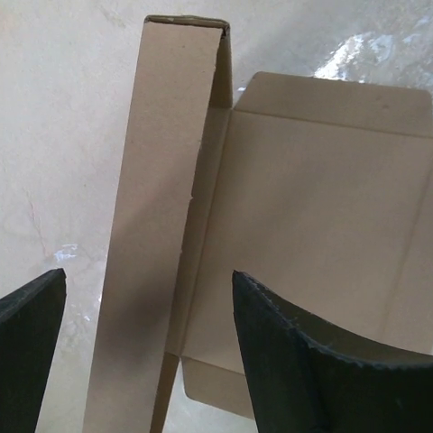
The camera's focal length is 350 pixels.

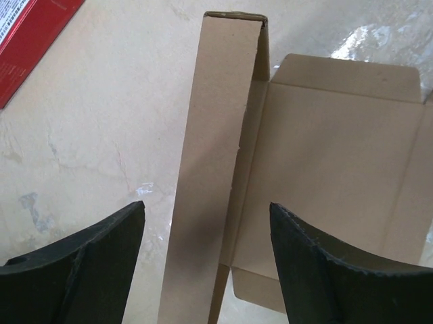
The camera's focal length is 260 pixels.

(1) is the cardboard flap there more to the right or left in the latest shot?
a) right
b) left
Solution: a
